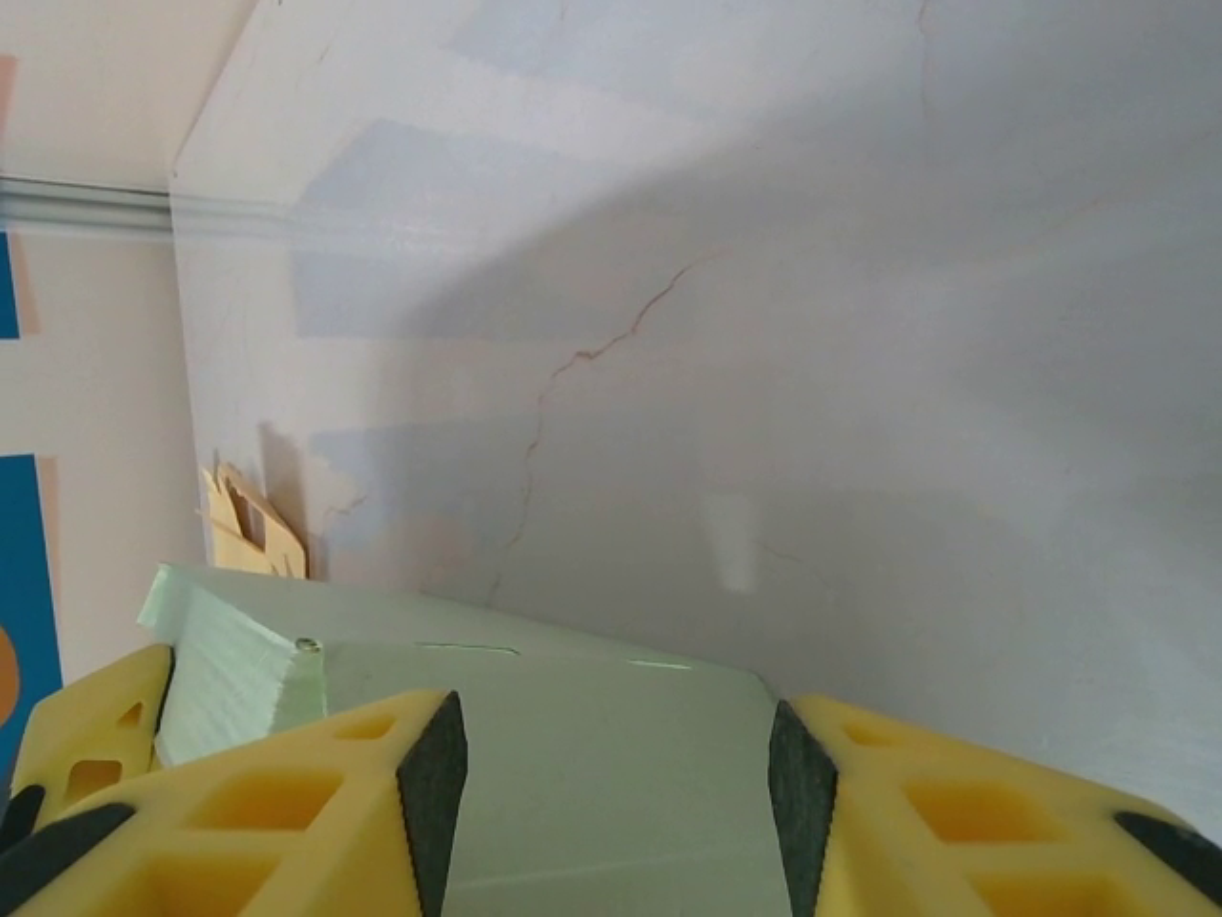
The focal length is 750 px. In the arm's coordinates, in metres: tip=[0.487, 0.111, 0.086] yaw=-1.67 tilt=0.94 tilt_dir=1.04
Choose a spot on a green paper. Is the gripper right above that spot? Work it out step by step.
Green paper: at (478, 667)
Going straight down, the gripper lands at: (915, 615)
Gap right in the picture ~ -0.054 m
Gap up in the picture ~ -0.012 m
Picture right, in the arm's axes = (cos(yaw), sin(yaw)) = (cos(-1.67), sin(-1.67)) = (-0.099, -0.995)
Picture up, in the arm's axes = (-sin(yaw), cos(yaw)) = (0.995, -0.099)
Move = gap right * picture right + gap up * picture up = -0.054 * (-0.099, -0.995) + (-0.012) * (0.995, -0.099) = (-0.007, 0.055) m
Target = tip + move = (0.487, 0.111) + (-0.007, 0.055) = (0.480, 0.166) m
Length of the move = sqrt((-0.007)**2 + 0.055**2) = 0.055 m
Lined up (within 0.02 m)? 0.055 >= 0.02, so no
